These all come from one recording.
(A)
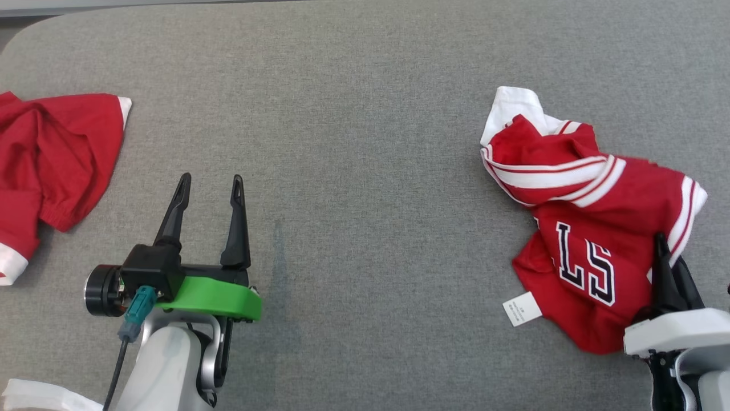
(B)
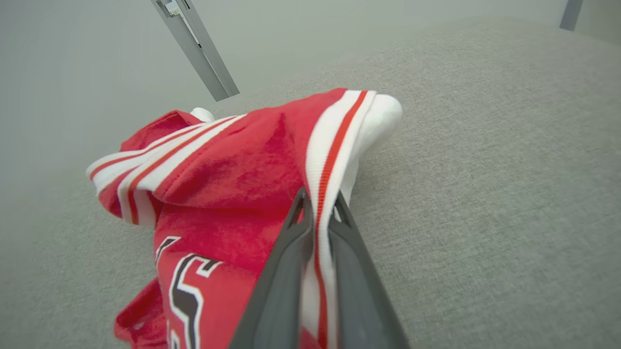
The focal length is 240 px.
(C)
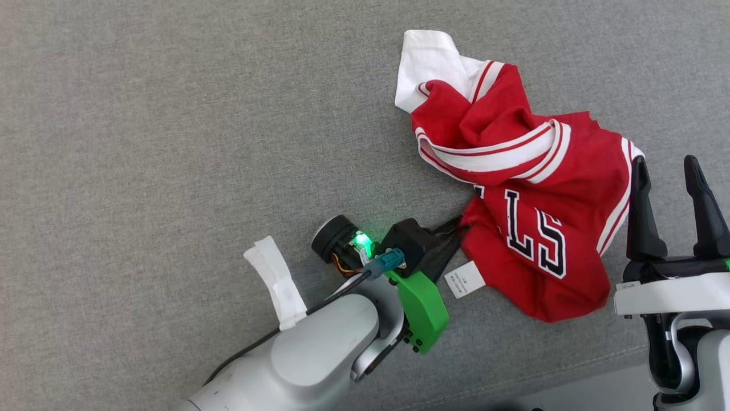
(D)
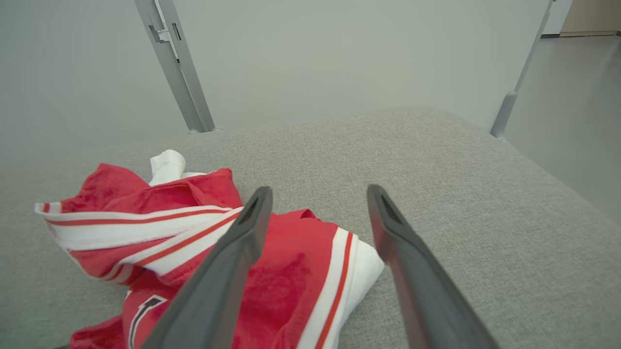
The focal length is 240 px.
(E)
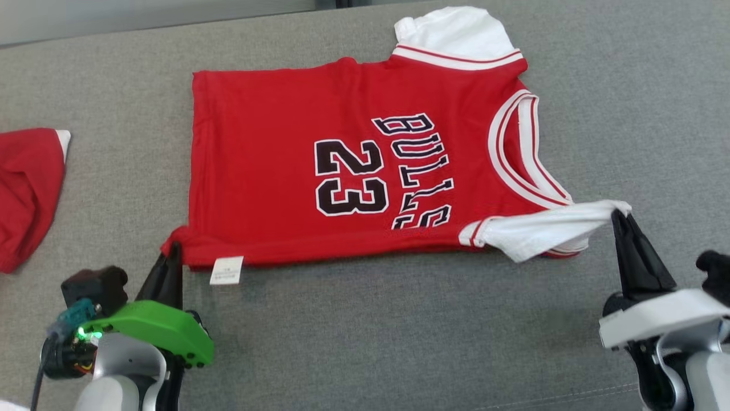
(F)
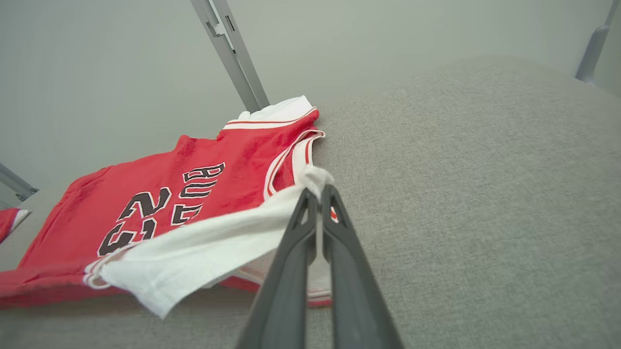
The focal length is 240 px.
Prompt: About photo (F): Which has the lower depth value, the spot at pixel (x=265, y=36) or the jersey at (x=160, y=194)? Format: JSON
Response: {"result": "jersey at (x=160, y=194)"}

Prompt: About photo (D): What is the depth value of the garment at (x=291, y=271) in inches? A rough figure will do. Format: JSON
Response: {"result_in": 5}

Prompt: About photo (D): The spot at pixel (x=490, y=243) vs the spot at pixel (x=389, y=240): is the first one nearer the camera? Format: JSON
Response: {"result": false}

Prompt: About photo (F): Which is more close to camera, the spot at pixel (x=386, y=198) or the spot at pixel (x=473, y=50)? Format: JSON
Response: {"result": "spot at pixel (x=386, y=198)"}

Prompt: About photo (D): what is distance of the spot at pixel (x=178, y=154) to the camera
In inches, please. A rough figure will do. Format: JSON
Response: {"result_in": 10}

